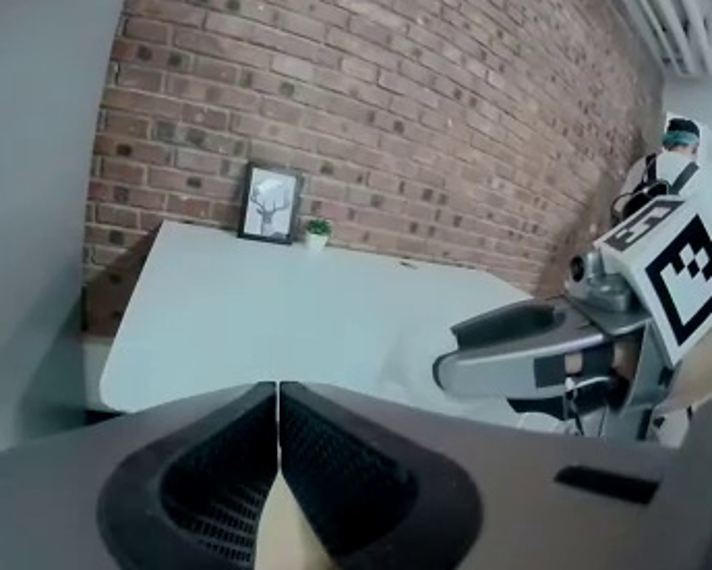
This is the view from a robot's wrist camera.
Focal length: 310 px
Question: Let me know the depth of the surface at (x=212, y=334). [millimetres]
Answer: Approx. 374 millimeters.

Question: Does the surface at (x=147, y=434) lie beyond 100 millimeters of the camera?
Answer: No.

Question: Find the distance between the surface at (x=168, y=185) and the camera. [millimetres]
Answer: Approx. 655 millimeters.

